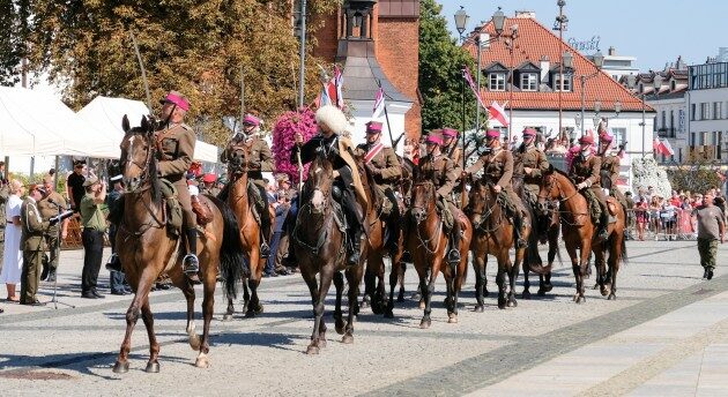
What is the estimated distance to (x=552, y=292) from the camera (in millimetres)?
28109

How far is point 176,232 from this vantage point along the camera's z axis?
16.1 m

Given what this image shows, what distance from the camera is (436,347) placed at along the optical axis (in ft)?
59.6

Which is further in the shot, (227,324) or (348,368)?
(227,324)

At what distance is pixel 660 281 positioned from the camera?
3200 cm

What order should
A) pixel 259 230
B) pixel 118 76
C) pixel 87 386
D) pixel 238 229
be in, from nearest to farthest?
pixel 87 386, pixel 238 229, pixel 259 230, pixel 118 76

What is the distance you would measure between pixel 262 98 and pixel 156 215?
37912mm

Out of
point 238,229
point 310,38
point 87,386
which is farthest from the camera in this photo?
point 310,38

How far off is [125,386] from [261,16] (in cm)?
4031

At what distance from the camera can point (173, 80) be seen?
162 feet

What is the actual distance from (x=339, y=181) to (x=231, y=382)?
13.8 feet

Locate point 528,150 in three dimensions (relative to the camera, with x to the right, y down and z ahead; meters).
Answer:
(2.69, -0.78, 26.20)

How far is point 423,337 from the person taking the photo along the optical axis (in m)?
19.4

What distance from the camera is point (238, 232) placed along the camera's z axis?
17.9m

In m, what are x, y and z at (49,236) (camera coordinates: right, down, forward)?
(-4.95, 0.59, 25.19)

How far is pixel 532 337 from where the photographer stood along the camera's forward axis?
19438 mm

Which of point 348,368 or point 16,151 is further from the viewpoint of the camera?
point 16,151

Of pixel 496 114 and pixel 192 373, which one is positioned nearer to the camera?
pixel 192 373

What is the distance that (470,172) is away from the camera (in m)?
22.8

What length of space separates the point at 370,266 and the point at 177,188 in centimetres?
587

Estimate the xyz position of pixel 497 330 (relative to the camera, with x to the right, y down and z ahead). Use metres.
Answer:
(1.71, 1.69, 20.47)

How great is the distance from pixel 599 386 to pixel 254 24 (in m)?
40.0

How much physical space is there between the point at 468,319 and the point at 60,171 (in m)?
44.4
